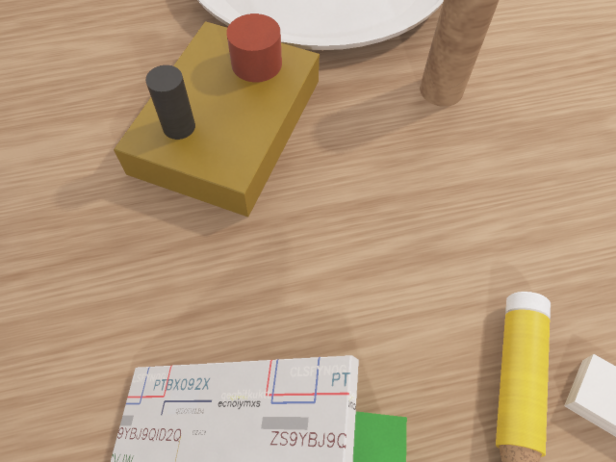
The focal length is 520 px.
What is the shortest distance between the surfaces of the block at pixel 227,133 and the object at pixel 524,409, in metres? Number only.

0.134

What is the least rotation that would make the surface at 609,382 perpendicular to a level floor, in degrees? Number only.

90

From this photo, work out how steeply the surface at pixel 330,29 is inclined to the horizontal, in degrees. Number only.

0

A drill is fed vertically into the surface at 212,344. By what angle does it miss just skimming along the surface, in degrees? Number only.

90

